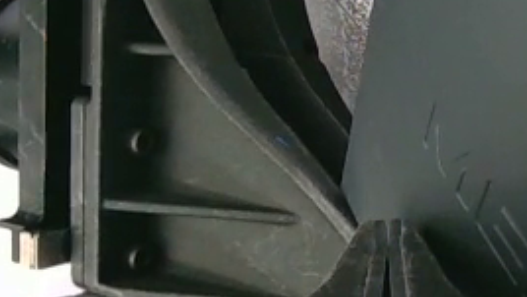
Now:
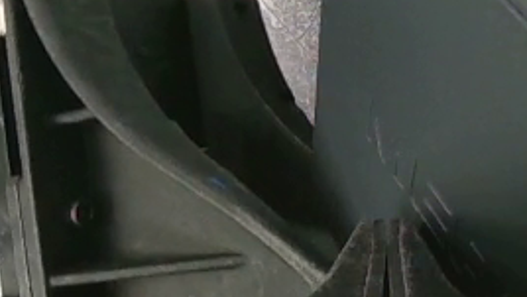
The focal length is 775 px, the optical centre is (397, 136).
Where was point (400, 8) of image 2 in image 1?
out of view
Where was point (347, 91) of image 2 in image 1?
[432, 83]
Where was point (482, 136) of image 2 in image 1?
out of view
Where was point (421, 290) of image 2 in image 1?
on the gripper
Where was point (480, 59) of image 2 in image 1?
out of view
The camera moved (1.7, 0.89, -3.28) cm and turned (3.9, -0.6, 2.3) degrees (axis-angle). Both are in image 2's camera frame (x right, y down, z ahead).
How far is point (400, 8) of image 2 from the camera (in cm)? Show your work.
Same point in image 1: out of view, so can't triangulate
Depth by eye ≈ 12.9 cm
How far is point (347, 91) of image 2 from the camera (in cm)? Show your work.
Same point in image 1: (432, 83)
Lens distortion: small
Corrected for the turn = (432, 83) rotated by (-3.9, 0.6, -2.3) degrees = (439, 134)
Disparity in x = 439 - 347 = 92 px
Pixels from centre = 439 - 397 = 42 px
Depth = (focal length × move right - pixels from centre × move ahead) / disparity = (775 × 1.7 - 42 × (-3.28)) / 92 = (1317.5 - (-137.76)) / 92 = 1455.26 / 92 = 15.8 cm
